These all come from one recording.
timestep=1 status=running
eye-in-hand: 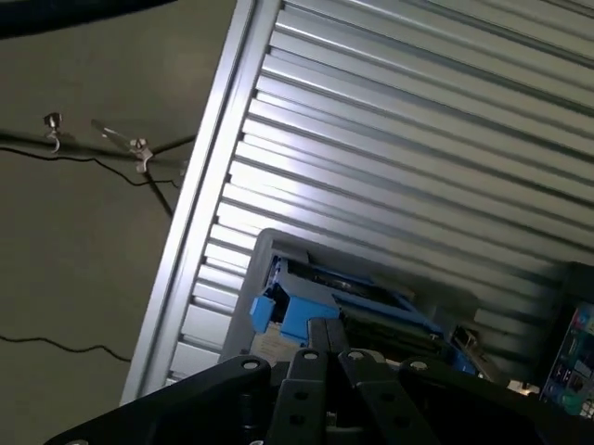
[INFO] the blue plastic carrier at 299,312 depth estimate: 183 millimetres
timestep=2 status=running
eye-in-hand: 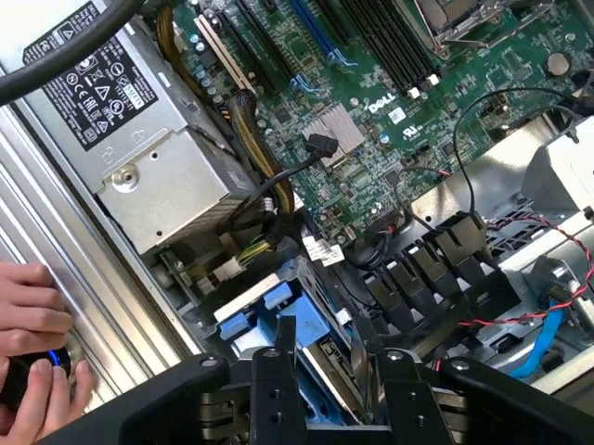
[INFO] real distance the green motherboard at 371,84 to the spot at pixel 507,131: 130 millimetres
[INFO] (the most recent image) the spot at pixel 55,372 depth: 349 millimetres
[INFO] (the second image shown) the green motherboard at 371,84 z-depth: 341 millimetres
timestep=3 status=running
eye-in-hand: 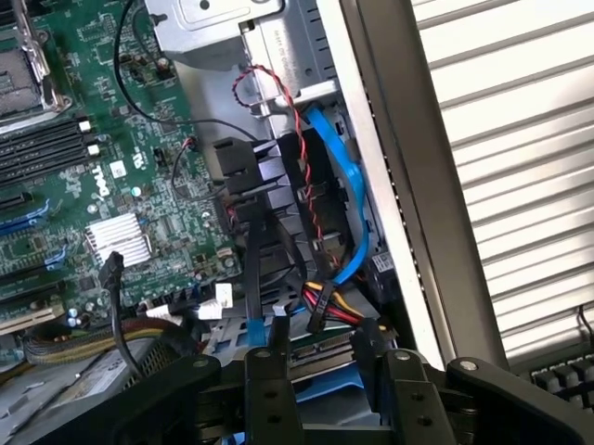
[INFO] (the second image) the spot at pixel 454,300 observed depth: 219 millimetres
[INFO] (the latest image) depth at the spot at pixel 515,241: 374 millimetres
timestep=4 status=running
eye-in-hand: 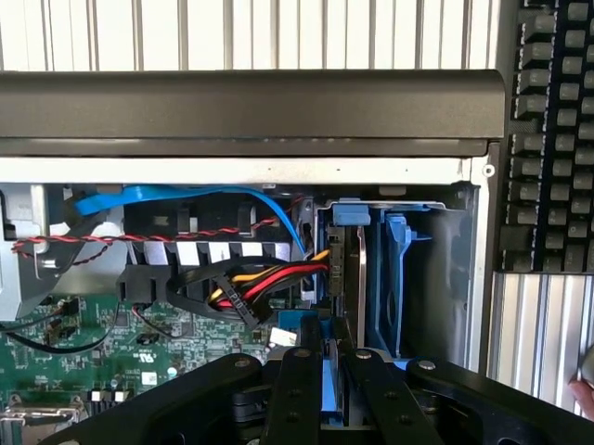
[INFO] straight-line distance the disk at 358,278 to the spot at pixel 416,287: 72 millimetres
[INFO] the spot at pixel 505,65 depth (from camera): 303 millimetres
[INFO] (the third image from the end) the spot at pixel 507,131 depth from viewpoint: 327 millimetres
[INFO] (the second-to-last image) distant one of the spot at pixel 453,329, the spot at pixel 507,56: the spot at pixel 507,56
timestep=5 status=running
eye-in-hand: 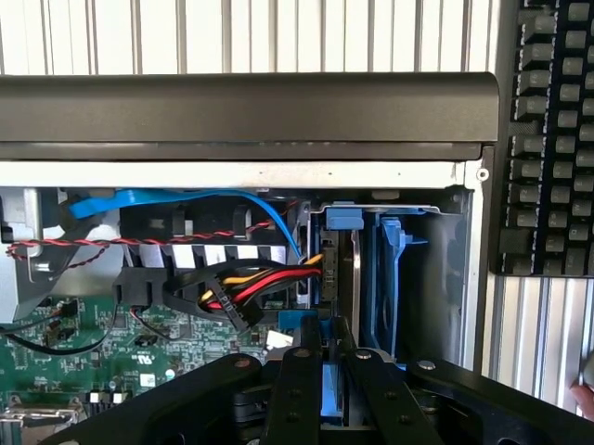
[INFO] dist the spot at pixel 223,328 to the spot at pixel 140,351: 79 millimetres
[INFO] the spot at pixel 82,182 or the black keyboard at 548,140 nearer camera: the spot at pixel 82,182
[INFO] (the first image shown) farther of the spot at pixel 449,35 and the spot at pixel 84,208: the spot at pixel 84,208
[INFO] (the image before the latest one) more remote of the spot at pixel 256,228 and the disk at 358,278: the spot at pixel 256,228
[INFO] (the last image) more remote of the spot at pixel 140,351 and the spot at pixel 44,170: the spot at pixel 140,351
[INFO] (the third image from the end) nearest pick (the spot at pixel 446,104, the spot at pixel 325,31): the spot at pixel 325,31
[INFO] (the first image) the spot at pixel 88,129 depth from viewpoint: 1188 millimetres
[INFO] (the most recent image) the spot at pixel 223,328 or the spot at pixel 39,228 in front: the spot at pixel 39,228
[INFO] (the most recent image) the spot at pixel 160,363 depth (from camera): 324 millimetres
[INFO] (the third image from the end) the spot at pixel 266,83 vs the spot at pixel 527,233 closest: the spot at pixel 266,83
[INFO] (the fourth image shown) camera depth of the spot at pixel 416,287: 228 millimetres
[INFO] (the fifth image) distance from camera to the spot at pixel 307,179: 150 millimetres
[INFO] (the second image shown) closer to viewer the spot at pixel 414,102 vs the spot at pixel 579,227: the spot at pixel 579,227
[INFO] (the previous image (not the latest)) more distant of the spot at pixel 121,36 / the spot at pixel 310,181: the spot at pixel 121,36
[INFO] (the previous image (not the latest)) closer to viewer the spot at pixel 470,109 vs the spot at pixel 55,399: the spot at pixel 470,109
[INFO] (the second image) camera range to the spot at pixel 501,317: 265 millimetres
